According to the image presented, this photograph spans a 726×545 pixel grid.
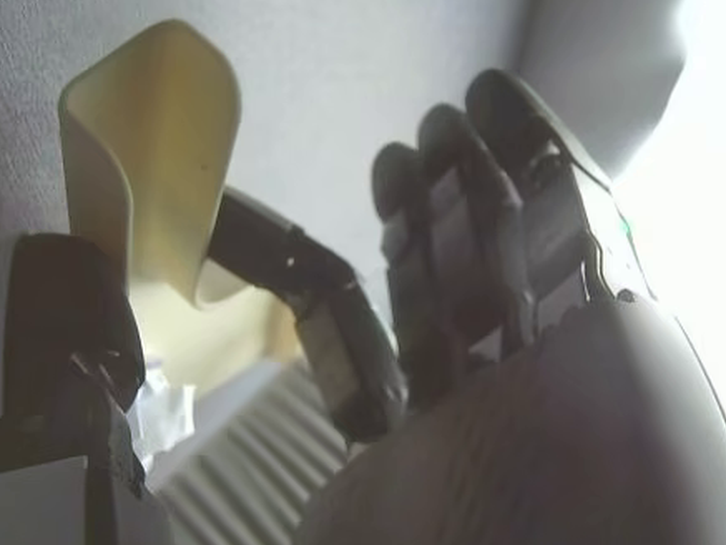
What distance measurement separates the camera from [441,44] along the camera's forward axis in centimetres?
27.8

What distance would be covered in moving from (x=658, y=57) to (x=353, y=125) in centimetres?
19.1

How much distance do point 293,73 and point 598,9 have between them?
209 mm

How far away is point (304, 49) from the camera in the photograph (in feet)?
0.670

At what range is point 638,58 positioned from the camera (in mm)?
313

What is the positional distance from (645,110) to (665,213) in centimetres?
7.8

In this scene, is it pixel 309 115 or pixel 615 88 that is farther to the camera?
pixel 615 88

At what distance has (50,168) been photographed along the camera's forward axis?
152 mm

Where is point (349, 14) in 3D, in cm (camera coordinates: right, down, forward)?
(-0.4, -9.7, 21.4)

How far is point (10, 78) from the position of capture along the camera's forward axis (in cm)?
13.3

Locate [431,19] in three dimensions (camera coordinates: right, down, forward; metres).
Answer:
(0.032, -0.117, 0.259)

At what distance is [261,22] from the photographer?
0.183m

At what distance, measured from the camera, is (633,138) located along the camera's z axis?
341 mm

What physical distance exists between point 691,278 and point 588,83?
16.5 cm

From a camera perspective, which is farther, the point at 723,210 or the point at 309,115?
the point at 723,210

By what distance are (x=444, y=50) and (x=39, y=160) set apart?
7.89 inches

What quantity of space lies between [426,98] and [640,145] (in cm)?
15.3

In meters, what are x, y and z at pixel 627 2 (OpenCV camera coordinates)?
(0.147, -0.151, 0.300)

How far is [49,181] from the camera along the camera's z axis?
6.03 inches

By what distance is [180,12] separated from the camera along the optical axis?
0.519 feet
